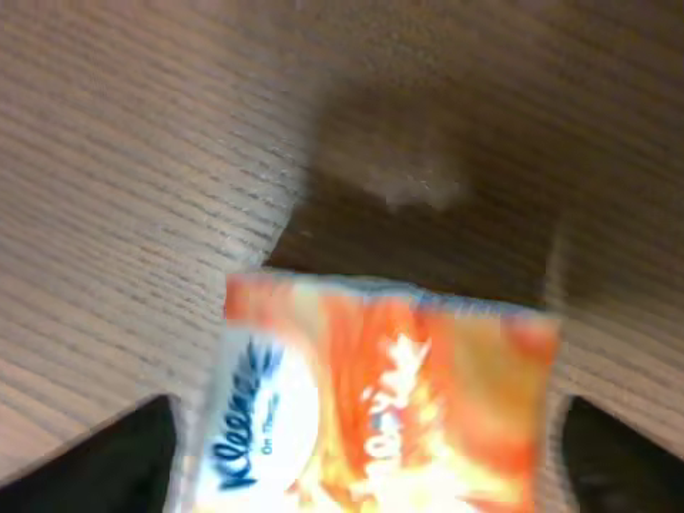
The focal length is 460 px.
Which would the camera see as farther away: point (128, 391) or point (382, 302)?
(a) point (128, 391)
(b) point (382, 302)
(a)
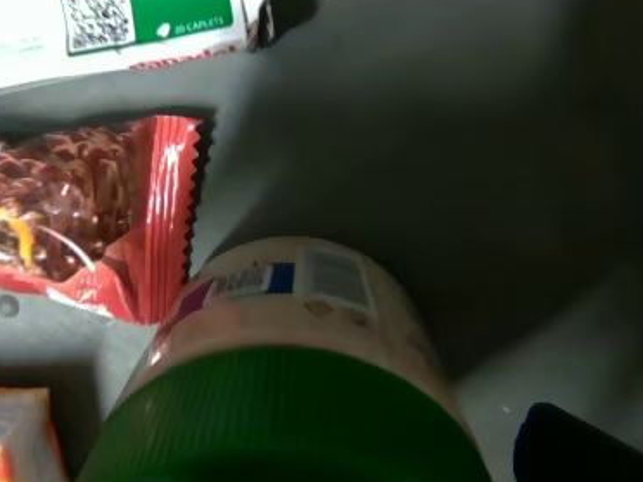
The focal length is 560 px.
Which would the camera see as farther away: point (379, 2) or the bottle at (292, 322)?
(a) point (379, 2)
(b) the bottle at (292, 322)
(a)
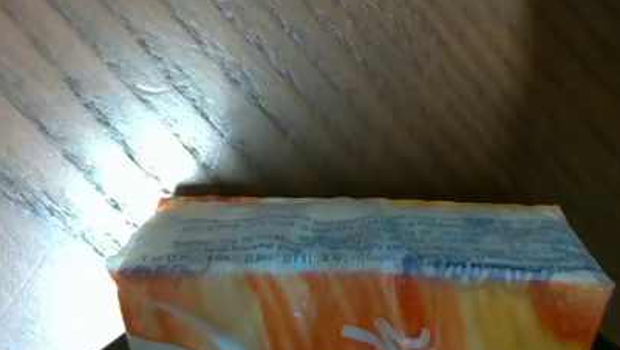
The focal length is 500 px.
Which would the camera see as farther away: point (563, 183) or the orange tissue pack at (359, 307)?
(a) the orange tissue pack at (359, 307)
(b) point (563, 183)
(b)
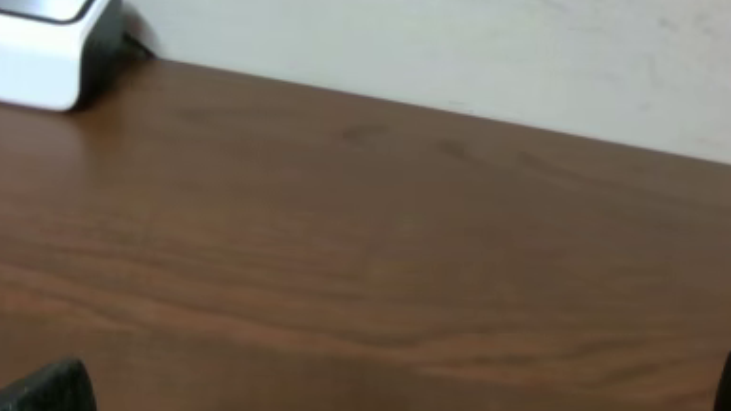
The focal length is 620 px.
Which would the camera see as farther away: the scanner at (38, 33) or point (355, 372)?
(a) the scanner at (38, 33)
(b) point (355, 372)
(a)
